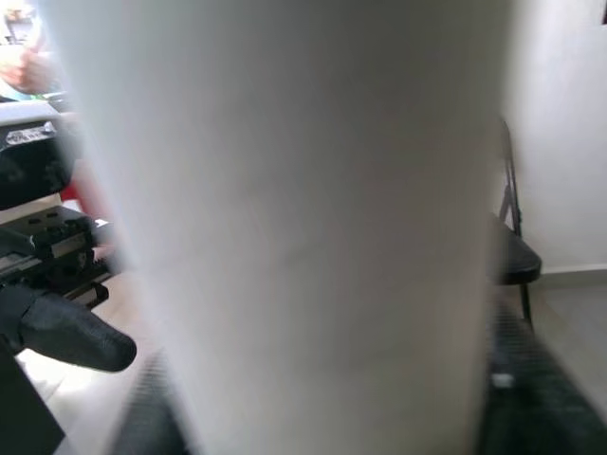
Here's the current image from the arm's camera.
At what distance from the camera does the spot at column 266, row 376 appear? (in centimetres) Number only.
6.6
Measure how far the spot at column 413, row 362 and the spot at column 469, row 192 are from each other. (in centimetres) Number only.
2.9
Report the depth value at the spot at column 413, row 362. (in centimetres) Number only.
6.4
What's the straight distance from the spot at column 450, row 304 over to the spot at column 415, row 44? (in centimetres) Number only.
4.0
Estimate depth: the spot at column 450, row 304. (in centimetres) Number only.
6.2
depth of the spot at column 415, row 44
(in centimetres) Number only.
5.4
